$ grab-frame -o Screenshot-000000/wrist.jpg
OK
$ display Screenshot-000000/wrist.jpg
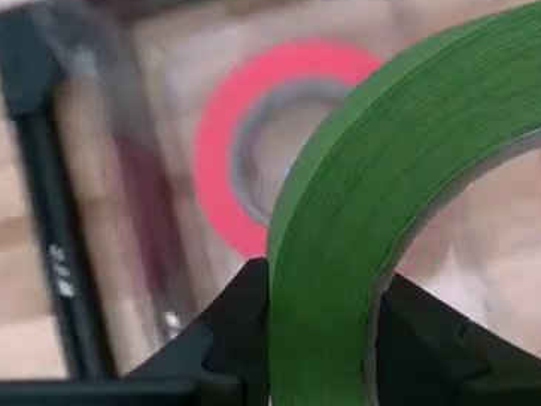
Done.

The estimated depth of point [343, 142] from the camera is 81 millimeters.
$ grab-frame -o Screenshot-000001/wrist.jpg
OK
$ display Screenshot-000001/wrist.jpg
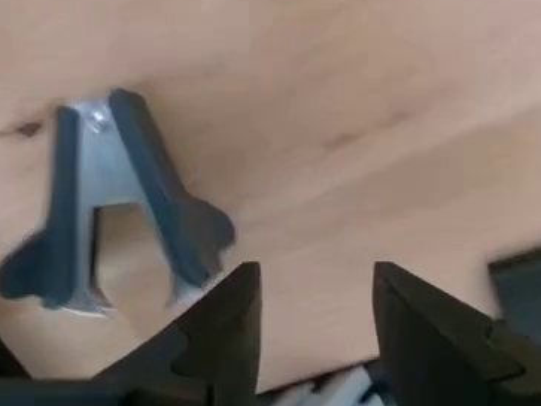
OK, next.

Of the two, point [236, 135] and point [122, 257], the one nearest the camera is point [236, 135].
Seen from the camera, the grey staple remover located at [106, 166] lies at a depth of 127 millimeters.
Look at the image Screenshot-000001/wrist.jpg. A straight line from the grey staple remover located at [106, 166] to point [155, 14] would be 43 millimeters long.
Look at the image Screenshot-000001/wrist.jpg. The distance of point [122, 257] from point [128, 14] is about 80 millimeters.
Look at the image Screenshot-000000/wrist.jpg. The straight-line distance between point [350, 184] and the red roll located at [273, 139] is 195 millimeters.
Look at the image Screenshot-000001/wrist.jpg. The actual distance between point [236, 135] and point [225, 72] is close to 18 millimeters.
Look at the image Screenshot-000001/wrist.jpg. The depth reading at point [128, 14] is 130 millimeters.
